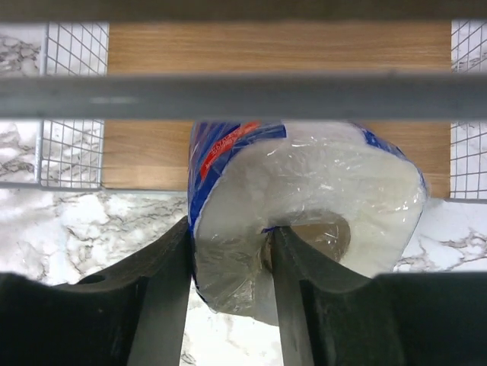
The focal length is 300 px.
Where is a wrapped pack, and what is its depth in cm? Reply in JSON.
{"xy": [319, 198], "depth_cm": 11.1}
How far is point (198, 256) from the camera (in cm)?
11.7
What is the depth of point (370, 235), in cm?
12.7
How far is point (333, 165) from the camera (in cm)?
10.4
